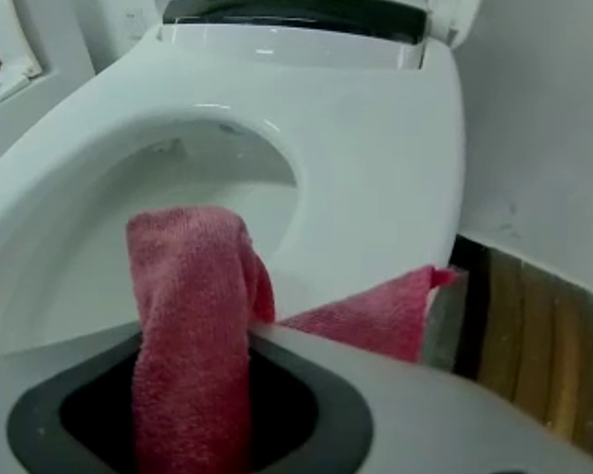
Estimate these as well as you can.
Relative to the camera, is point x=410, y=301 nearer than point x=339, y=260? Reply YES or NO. YES
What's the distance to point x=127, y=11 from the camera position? 47.6 cm
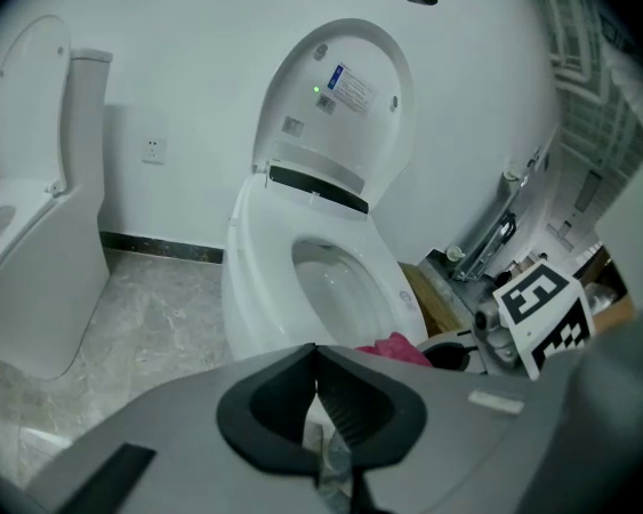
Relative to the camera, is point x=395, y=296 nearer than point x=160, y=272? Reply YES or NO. YES
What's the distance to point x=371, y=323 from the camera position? 38.9 cm
